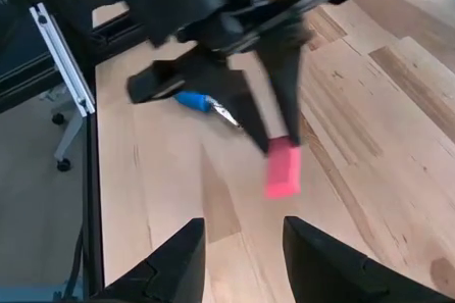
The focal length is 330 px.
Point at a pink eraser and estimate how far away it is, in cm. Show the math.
Position in the image: (285, 155)
Endpoints: (267, 167), (300, 167)
Span in pixels = 300 − 267 = 33 px
Real span ≈ 2.2 cm
Depth = focal length × real span / span in pixels = 330 × 2.2 / 33 = 22.0 cm
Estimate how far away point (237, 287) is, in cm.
25.8
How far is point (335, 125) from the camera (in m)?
0.308
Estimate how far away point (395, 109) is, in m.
0.296
